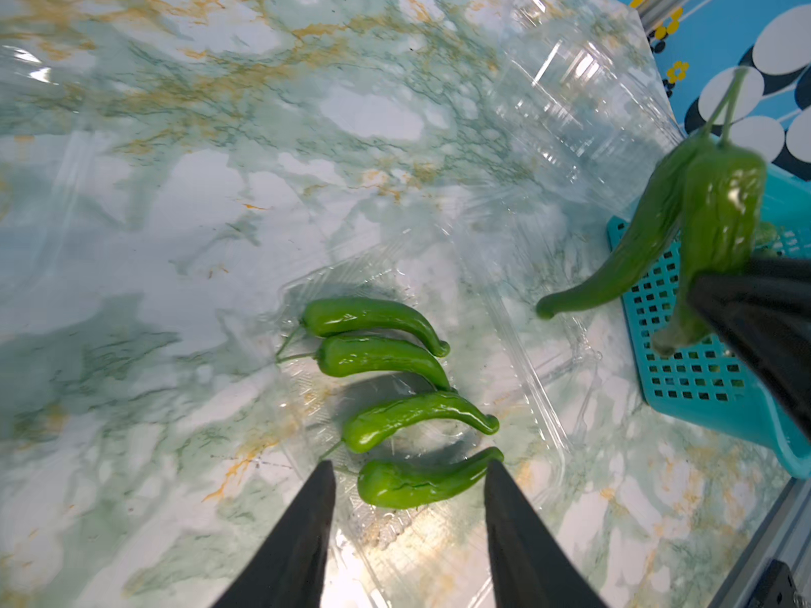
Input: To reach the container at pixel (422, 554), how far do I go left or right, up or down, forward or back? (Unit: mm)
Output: 12 mm to the right, 146 mm down, 55 mm forward
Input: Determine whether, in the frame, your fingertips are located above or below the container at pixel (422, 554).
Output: Above
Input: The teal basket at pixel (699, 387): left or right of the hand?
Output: Right
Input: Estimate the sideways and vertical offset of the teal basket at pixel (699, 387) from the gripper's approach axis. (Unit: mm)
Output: 255 mm to the right, 118 mm down
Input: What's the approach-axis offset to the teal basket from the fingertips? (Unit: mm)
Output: 162 mm
